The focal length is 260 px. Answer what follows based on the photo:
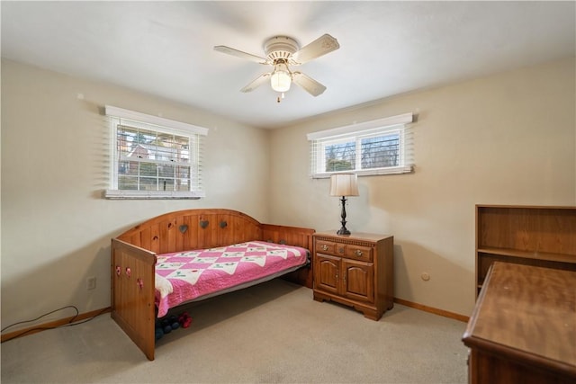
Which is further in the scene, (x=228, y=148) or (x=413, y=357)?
(x=228, y=148)

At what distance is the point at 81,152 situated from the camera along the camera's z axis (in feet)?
8.48

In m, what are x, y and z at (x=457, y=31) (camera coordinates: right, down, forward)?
(1.18, -1.12, 1.81)

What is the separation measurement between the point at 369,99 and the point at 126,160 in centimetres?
287

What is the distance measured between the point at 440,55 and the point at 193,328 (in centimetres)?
321

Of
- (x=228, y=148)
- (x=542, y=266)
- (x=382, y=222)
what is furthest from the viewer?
(x=228, y=148)

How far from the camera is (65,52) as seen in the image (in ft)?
6.93

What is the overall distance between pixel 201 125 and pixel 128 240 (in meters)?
1.69

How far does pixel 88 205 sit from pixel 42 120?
0.85m

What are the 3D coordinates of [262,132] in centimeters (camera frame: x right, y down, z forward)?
(-43, -100, 439)

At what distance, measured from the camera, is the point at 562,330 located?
890 millimetres

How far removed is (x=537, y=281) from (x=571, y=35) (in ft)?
5.82

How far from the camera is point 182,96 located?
9.97 feet

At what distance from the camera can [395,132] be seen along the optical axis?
310 cm

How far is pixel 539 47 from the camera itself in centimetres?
200

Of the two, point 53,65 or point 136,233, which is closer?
point 53,65

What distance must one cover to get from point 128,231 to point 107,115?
1239mm

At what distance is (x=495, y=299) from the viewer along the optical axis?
1.19m

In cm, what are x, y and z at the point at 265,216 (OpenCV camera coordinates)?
(-37, 41, 443)

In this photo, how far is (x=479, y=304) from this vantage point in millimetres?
1140

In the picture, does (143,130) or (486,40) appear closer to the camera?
(486,40)

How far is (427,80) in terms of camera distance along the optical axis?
259 cm

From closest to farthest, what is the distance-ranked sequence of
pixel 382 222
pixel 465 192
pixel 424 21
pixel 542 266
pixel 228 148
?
pixel 424 21 < pixel 542 266 < pixel 465 192 < pixel 382 222 < pixel 228 148
